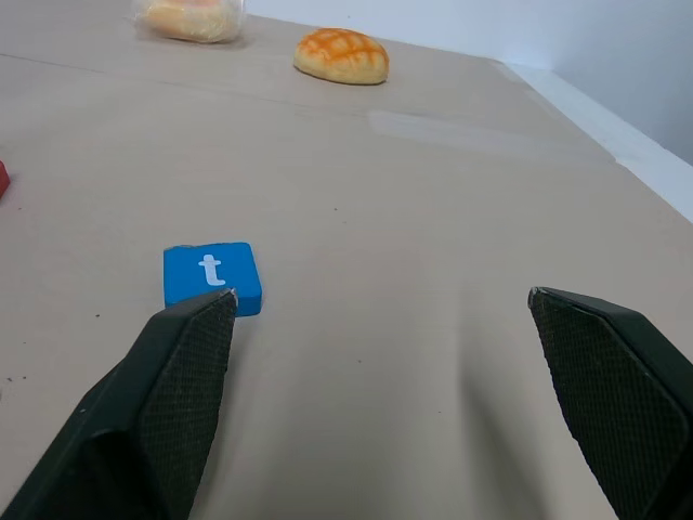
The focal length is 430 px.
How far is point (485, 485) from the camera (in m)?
0.107
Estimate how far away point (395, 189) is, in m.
0.235
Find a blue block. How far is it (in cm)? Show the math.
Pixel: (196, 270)
Endpoints: (164, 279), (259, 279)
Apparent size = 259 − 164 = 95 px
True size ≈ 3.0 cm
Depth = focal length × true size ÷ apparent size = 430 × 3.0 ÷ 95 = 13.6 cm
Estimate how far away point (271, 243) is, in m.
0.176
